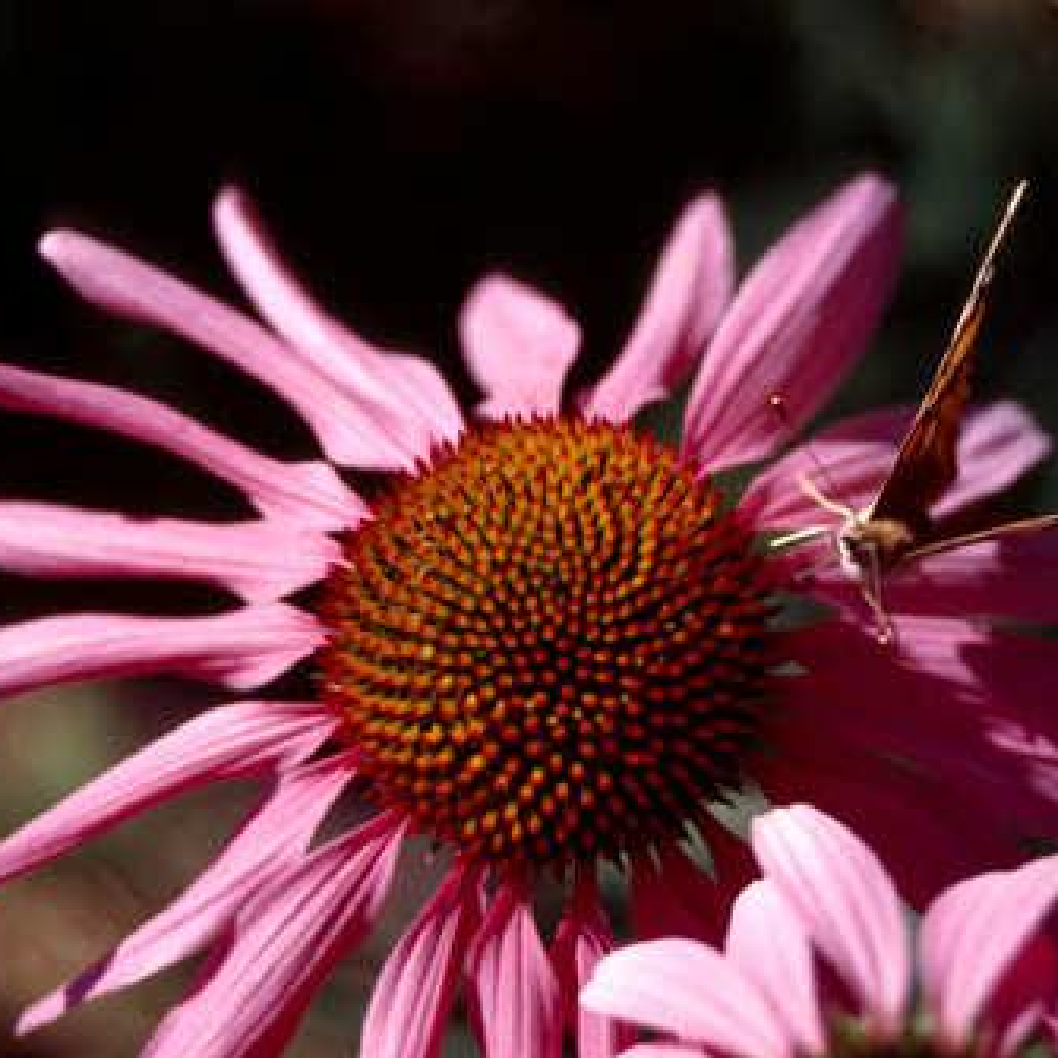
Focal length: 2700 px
<question>How far away from the viewer does the spiky central disc at [547, 642] sit? Round it.</question>
<answer>About 19 cm.</answer>
<question>Between the pink ray petal at [156, 431] and the orange and brown butterfly at [936, 468], what's closest to the camera?</question>
<answer>The orange and brown butterfly.</answer>
<question>How wide does the spiky central disc at [547, 642] measure? Round it.</question>
<answer>About 3 cm.</answer>
